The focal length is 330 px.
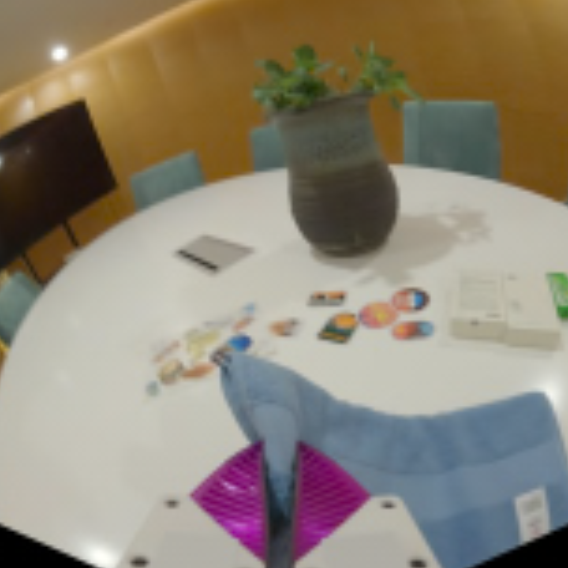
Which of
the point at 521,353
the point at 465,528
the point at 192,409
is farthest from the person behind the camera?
the point at 192,409

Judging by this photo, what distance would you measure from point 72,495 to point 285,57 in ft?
10.928

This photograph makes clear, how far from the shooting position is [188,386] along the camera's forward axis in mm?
430

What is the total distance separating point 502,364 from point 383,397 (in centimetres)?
14.9

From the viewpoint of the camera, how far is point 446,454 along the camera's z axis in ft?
0.747

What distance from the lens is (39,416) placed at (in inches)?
18.17

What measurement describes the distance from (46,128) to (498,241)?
3203 mm

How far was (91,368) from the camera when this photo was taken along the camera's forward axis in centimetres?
55.0

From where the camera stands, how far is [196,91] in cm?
294.1

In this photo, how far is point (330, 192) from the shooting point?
1.706 feet

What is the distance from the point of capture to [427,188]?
81.8 centimetres

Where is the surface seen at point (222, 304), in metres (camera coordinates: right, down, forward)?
(-0.113, 0.036, 0.595)

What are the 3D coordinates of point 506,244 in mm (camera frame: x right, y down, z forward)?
(405, -84, 495)

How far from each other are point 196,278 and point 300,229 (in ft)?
0.912

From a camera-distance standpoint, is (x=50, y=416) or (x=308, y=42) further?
(x=308, y=42)

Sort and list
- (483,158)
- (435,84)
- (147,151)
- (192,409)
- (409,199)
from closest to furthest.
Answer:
(192,409)
(409,199)
(483,158)
(435,84)
(147,151)

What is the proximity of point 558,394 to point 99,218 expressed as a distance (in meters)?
4.169

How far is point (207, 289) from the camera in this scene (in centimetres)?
66.6

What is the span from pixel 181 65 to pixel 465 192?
3.327m

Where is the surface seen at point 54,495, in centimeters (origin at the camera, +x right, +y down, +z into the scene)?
(-33.4, 28.9, 29.9)

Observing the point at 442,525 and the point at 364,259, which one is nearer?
the point at 442,525

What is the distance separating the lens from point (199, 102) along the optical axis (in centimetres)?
301.3

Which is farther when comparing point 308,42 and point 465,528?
point 308,42
